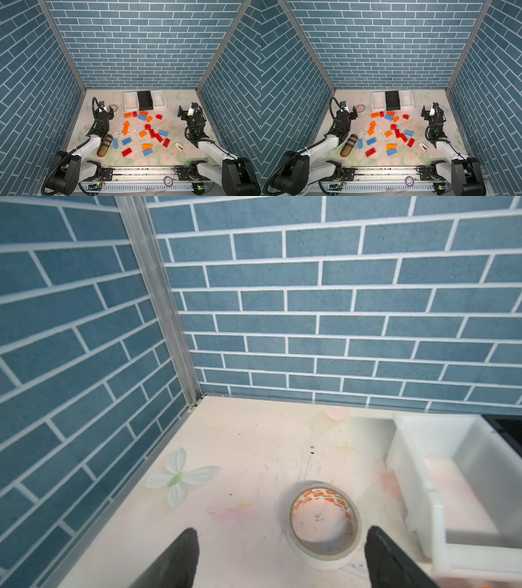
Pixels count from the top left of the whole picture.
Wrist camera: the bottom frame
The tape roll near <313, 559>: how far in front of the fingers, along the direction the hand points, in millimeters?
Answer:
81 millimeters
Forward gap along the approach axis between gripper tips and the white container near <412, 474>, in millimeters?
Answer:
149 millimeters
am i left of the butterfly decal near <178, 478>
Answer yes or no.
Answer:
No
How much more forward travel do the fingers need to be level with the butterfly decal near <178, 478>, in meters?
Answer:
0.205 meters
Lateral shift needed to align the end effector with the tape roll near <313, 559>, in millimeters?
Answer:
36 millimeters right
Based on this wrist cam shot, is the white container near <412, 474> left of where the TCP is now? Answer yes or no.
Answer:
No
